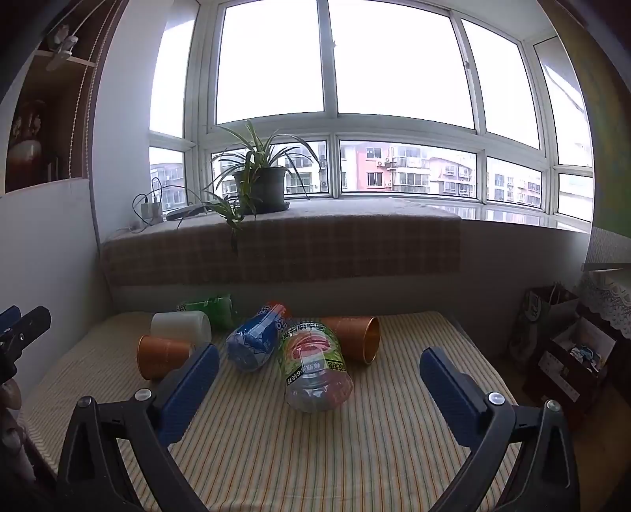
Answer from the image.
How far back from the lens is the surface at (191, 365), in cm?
Close to 8.4 cm.
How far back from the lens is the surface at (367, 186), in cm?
About 127.6 cm from the camera.
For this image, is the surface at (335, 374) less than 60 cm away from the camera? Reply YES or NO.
YES
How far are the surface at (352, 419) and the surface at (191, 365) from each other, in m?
roughly 0.240 m
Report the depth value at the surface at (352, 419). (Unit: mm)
Roughly 254 mm from the viewpoint.
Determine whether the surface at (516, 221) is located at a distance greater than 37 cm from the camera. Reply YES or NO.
YES
